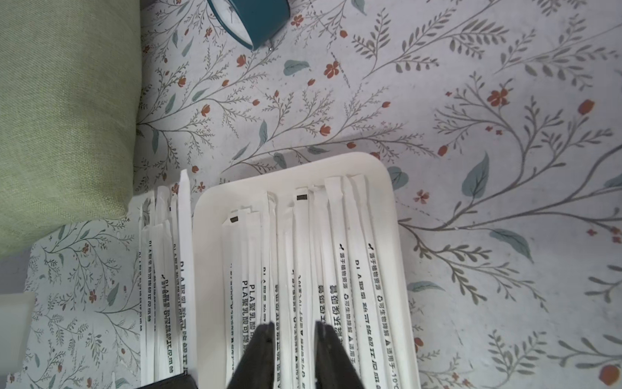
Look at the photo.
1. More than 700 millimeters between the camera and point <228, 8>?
No
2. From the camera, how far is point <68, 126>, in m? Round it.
Roughly 0.24 meters
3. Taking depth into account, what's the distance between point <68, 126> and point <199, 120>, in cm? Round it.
Roughly 13 centimeters
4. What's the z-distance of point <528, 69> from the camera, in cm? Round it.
Roughly 20 centimeters
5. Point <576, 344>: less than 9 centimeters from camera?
No
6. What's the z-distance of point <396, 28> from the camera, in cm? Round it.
Roughly 24 centimeters
